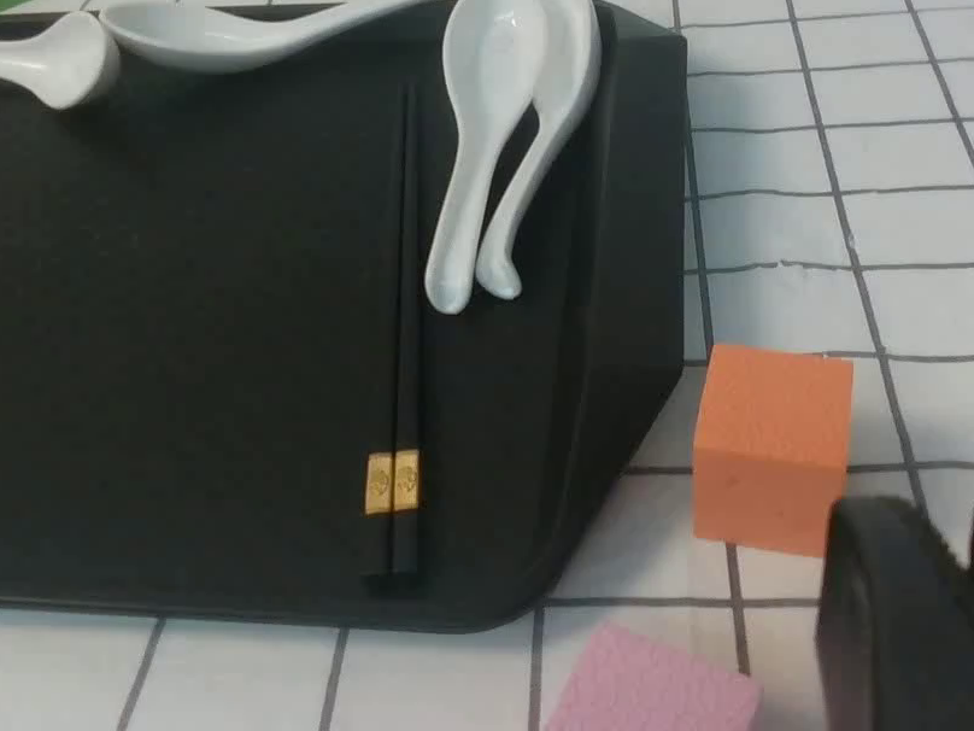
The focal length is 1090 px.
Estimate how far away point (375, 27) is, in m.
0.48
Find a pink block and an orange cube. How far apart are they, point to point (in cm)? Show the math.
Pink block: at (643, 696), depth ~ 21.8 cm
Orange cube: at (772, 442), depth ~ 26.1 cm
Offset in the image plane ~ 5.8 cm
Depth offset = 26.1 - 21.8 = 4.3 cm
Total distance = sqrt(offset in the image plane**2 + depth offset**2) = sqrt(5.8**2 + 4.3**2) = 7.2 cm
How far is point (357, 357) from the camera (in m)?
0.34
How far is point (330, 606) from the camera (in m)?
0.27
